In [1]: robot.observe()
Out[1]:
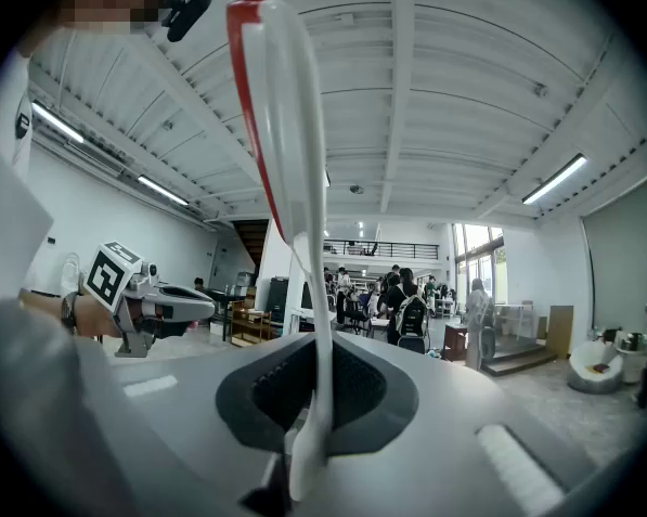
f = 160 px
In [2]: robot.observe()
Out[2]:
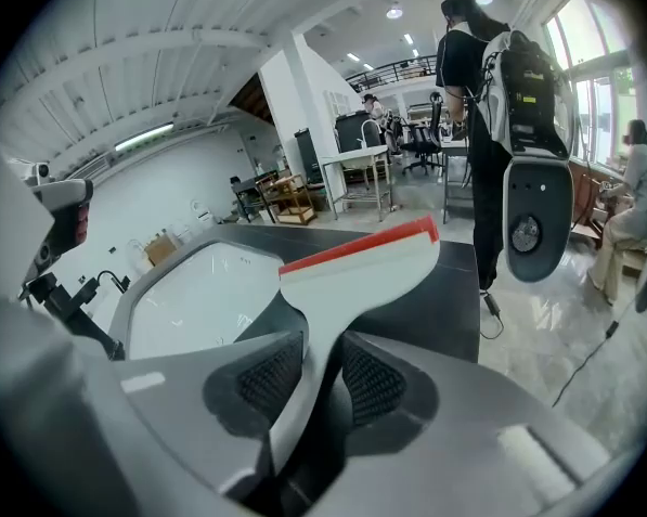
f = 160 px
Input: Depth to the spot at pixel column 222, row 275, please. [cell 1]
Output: approximately 4.75 m
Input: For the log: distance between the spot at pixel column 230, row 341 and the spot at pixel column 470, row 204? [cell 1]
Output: approximately 5.23 m
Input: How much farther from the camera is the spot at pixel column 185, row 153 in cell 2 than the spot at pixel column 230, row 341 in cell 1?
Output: 0.50 m
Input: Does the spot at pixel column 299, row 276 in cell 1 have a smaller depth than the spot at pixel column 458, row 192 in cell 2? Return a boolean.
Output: false
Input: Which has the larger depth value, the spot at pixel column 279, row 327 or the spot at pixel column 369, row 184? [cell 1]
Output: the spot at pixel column 279, row 327
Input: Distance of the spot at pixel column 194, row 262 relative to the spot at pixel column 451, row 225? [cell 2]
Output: approximately 1.99 m
